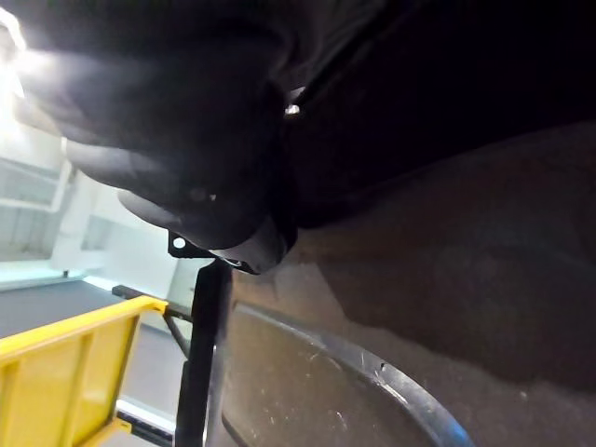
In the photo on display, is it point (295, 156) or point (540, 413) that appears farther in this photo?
point (295, 156)

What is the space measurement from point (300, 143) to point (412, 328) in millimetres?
72

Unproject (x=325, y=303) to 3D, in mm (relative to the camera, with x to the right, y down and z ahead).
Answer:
(11, 23, 94)

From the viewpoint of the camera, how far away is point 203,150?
7.2cm

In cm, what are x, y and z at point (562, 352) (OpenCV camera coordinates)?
(6.4, 2.8, 6.5)

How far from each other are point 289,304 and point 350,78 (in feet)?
0.26

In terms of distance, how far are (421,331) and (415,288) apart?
0.044 ft

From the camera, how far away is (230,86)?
0.06m

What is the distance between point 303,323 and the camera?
9.6cm

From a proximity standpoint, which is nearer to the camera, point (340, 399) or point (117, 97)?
point (117, 97)

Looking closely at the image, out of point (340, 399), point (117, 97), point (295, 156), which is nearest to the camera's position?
point (117, 97)

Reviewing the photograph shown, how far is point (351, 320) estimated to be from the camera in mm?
87

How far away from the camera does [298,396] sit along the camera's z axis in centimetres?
9.2

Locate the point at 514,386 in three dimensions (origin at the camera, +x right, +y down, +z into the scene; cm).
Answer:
(5.8, 4.0, 7.2)

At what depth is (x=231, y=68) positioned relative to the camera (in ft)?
0.20

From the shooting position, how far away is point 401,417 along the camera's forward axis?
70 mm

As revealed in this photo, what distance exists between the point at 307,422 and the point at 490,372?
0.06m

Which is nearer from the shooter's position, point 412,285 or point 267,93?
point 267,93

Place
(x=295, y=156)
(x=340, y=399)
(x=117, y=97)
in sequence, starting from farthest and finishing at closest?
(x=295, y=156), (x=340, y=399), (x=117, y=97)

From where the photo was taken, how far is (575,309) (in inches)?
2.51

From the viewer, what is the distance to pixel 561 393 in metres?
0.07
